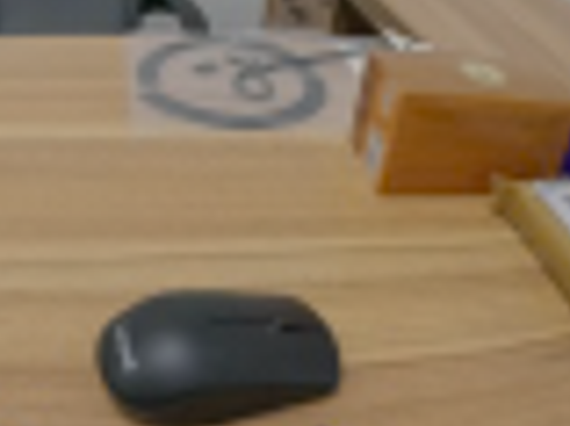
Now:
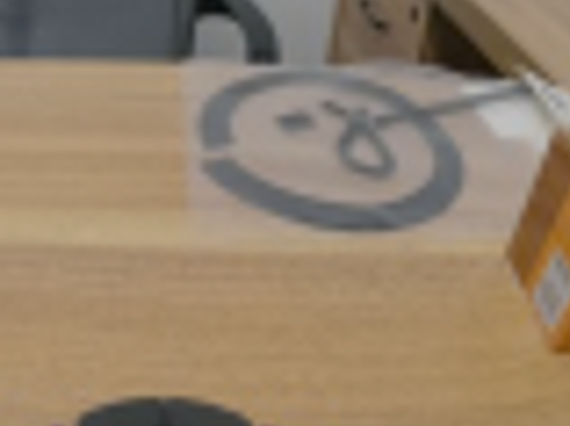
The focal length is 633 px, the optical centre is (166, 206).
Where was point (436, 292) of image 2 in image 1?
[294, 160]
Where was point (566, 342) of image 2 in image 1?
[385, 186]
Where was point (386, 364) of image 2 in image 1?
[256, 195]
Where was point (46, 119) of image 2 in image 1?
[31, 72]
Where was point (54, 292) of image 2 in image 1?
[46, 163]
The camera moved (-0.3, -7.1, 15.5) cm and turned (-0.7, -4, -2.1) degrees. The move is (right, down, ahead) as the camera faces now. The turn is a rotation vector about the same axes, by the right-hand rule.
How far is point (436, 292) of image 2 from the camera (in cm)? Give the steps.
Same point in image 1: (294, 160)
Lens distortion: too large to triangulate
Depth by eye ≈ 26.3 cm
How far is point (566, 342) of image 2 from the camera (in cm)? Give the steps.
Same point in image 1: (385, 186)
Lens distortion: too large to triangulate
Depth by eye ≈ 22.9 cm
